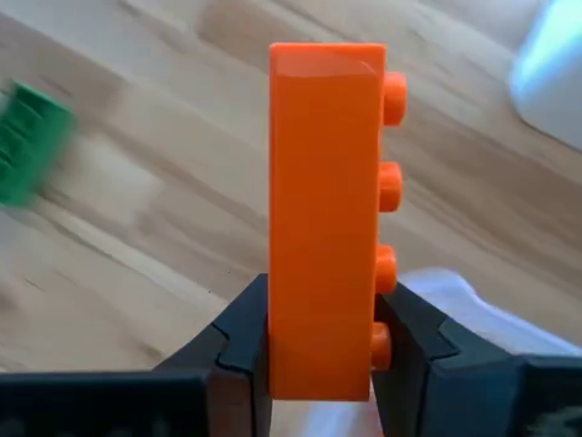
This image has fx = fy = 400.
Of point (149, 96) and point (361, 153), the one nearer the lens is point (361, 153).
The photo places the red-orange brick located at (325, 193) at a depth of 7cm.
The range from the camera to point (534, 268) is 25cm.
